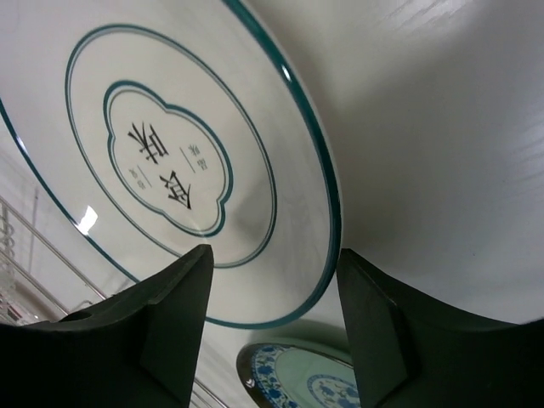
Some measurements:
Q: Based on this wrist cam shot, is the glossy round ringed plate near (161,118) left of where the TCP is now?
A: Yes
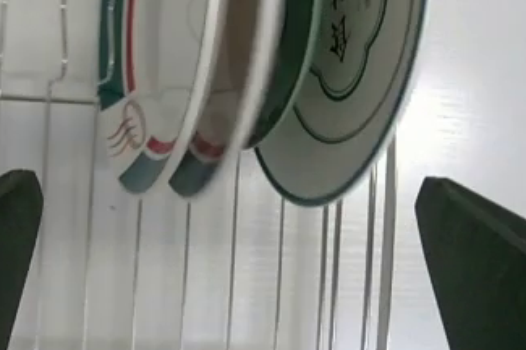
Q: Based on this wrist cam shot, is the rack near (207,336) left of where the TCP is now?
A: Yes
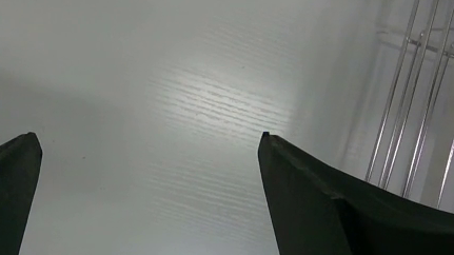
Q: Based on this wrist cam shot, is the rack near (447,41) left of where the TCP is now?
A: No
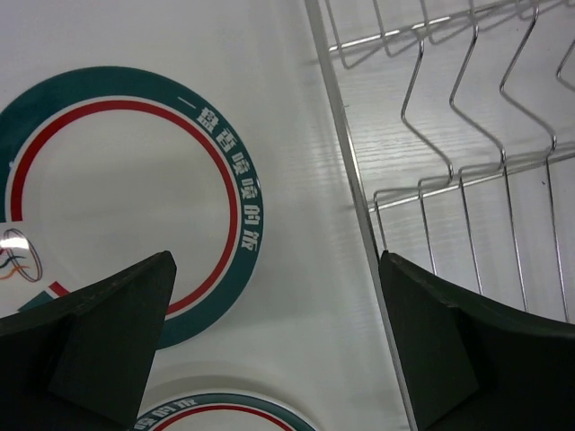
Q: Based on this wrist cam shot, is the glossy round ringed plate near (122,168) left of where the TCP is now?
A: Yes
